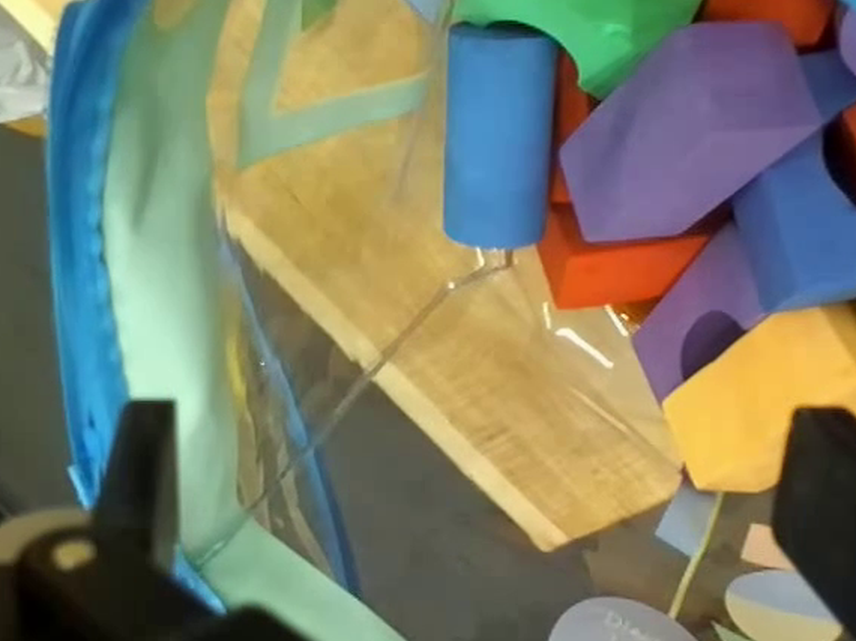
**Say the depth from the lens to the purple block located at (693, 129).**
About 12.5 inches

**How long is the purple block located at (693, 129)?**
About 3.3 inches

